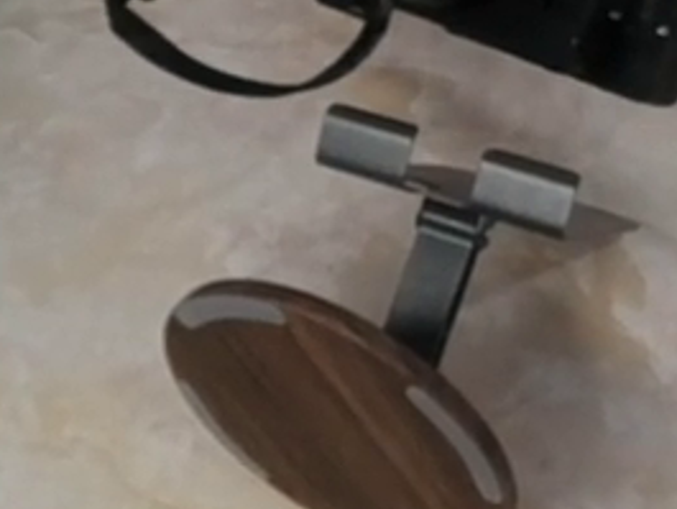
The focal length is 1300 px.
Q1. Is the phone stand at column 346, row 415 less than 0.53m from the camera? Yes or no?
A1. Yes.

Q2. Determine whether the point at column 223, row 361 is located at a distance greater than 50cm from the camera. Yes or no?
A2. No.

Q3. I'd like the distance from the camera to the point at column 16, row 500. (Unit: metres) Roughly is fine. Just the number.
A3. 0.36

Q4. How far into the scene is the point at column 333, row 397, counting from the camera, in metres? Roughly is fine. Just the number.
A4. 0.28

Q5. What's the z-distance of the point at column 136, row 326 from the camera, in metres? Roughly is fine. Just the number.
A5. 0.40

